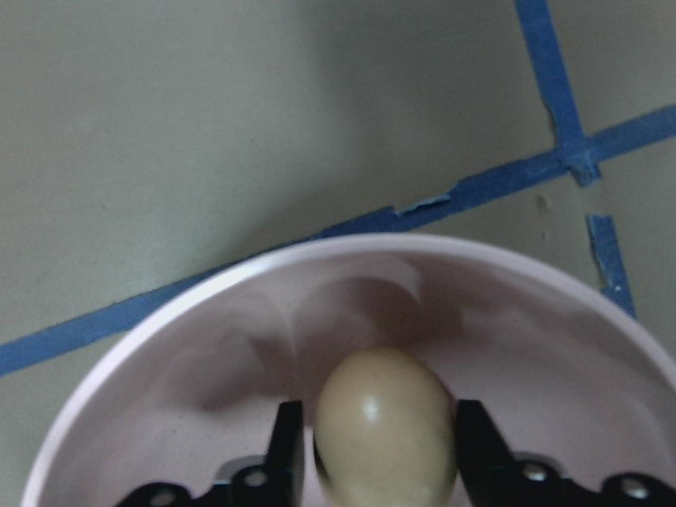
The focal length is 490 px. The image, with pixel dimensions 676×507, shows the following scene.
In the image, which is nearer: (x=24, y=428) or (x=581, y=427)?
(x=581, y=427)

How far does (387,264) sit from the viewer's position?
127mm

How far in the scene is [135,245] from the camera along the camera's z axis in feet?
0.516

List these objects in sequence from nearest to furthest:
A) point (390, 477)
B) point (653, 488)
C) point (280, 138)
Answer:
point (653, 488)
point (390, 477)
point (280, 138)

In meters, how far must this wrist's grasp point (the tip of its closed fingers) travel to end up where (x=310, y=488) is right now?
0.030

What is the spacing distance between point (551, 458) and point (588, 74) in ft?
0.383

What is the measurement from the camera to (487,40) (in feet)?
0.501

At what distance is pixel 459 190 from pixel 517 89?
36mm

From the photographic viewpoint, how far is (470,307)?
5.37 inches

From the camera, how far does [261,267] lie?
0.092 meters

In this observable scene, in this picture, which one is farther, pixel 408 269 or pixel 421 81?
pixel 421 81

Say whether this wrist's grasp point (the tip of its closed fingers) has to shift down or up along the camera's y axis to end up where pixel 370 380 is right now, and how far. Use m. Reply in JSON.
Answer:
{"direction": "up", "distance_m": 0.021}

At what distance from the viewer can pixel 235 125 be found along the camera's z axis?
153 millimetres

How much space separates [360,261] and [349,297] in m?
0.035

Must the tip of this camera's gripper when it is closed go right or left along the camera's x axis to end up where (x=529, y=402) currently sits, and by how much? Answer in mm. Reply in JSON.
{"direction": "right", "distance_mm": 45}

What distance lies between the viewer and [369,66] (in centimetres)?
15.2

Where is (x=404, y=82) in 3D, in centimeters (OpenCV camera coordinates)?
(2.0, -5.4, 15.4)

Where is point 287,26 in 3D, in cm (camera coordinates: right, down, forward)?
(-1.6, -7.0, 14.9)

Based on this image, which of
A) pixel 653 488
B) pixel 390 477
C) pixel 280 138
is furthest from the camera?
pixel 280 138

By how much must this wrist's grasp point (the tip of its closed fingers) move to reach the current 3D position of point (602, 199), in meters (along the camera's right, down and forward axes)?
(0.074, -0.076, 0.002)

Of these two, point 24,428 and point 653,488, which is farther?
point 24,428

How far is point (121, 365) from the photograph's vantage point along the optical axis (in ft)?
0.303

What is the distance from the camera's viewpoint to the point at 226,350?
0.471 feet

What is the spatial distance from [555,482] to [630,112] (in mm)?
118

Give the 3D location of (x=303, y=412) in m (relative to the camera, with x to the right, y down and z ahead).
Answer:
(-0.012, 0.052, 0.161)

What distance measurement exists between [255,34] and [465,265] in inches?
3.82

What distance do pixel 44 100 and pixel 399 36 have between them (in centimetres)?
11.1
